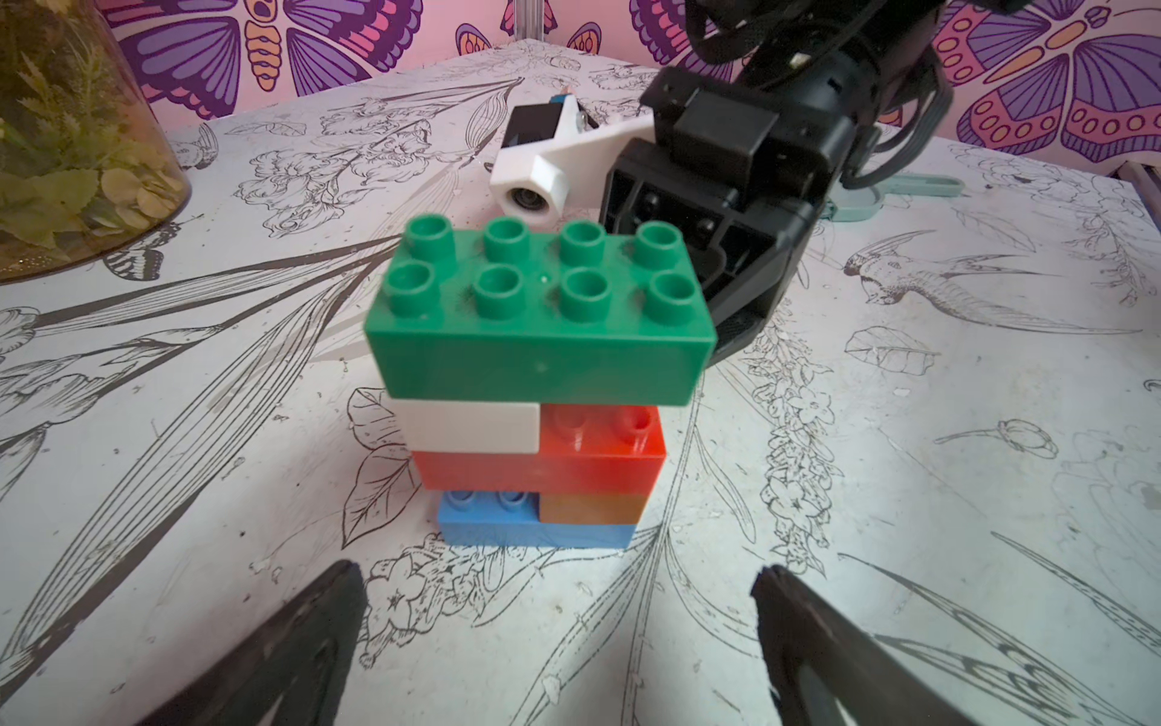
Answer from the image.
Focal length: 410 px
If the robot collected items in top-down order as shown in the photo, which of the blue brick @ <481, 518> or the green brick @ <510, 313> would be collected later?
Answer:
the blue brick
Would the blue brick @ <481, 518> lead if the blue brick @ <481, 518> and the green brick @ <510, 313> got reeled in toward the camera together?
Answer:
no
